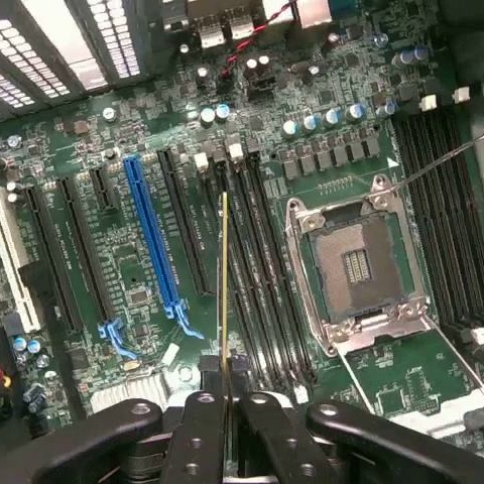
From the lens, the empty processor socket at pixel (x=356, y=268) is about 24.6 centimetres away.
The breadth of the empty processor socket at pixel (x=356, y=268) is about 7.7 centimetres.
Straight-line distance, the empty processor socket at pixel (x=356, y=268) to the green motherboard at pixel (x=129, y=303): 14.2 centimetres.
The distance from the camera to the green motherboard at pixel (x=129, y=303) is 24.4 centimetres.
